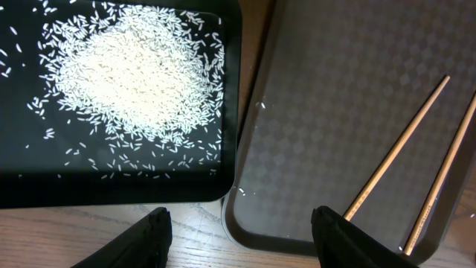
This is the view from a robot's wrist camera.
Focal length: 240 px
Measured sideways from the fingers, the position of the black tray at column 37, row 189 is nineteen centimetres to the left.
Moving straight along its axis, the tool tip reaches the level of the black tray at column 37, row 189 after eleven centimetres.
